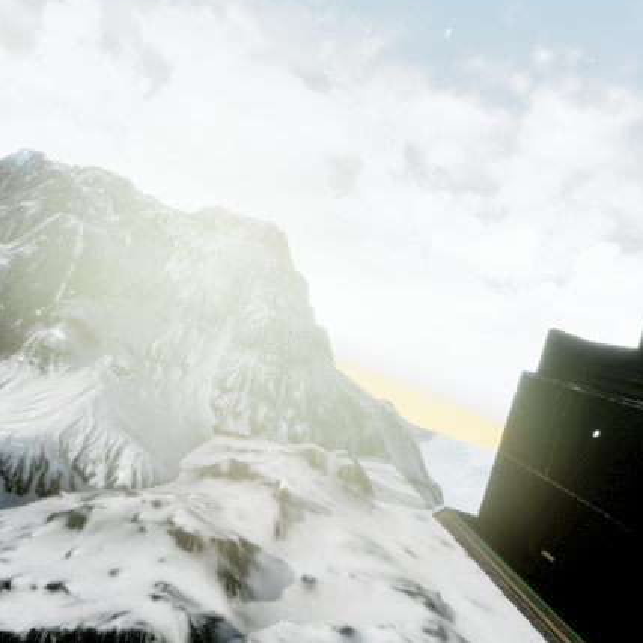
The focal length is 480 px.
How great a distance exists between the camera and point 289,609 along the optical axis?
498cm

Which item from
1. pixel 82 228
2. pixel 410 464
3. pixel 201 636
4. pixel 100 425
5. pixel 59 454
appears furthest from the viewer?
pixel 410 464

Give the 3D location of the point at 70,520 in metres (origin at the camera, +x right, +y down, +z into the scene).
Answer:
(-2.71, 2.10, 5.22)

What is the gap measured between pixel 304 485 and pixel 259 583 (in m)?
2.72

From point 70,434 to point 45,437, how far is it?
0.37 m

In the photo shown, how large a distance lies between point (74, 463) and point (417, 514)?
5607 millimetres

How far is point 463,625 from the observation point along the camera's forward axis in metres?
5.67

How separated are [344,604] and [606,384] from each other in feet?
17.0

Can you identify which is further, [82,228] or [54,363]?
[82,228]

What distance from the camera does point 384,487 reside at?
9.61 metres

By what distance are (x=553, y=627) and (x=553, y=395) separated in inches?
130

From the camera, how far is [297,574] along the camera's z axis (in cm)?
548

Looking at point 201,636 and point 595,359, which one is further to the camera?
point 595,359

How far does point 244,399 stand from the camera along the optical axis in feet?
33.5

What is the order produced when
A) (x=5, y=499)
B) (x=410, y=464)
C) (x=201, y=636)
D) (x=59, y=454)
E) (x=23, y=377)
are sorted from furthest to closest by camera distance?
(x=410, y=464), (x=23, y=377), (x=59, y=454), (x=5, y=499), (x=201, y=636)

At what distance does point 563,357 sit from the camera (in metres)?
9.17

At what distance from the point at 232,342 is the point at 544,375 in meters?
6.36

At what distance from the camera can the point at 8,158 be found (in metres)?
11.8

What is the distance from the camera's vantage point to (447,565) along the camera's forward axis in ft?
23.4

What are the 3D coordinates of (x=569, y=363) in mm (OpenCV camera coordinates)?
(4336, 686, 8980)

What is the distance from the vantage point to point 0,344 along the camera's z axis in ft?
28.3

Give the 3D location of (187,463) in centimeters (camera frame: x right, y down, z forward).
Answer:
(-227, 232, 819)
